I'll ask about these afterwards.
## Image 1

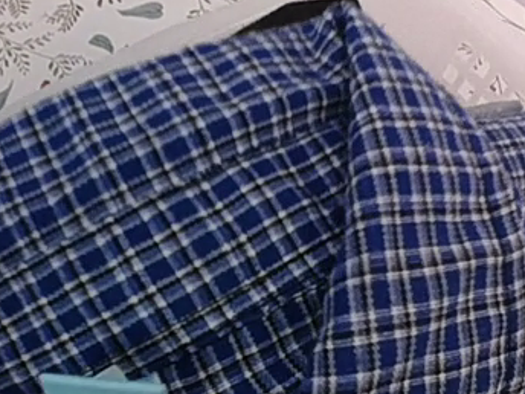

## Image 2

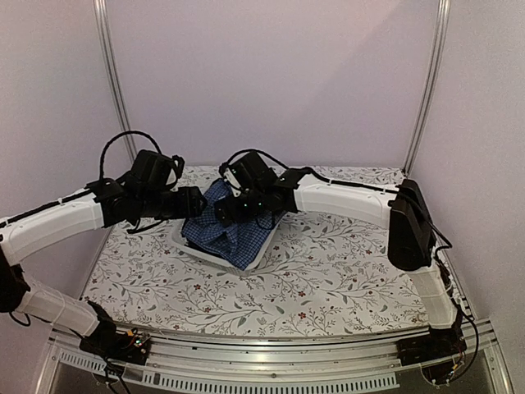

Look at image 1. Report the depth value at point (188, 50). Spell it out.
eleven centimetres
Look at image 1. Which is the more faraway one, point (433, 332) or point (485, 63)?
point (485, 63)
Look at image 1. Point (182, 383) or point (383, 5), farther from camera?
point (383, 5)
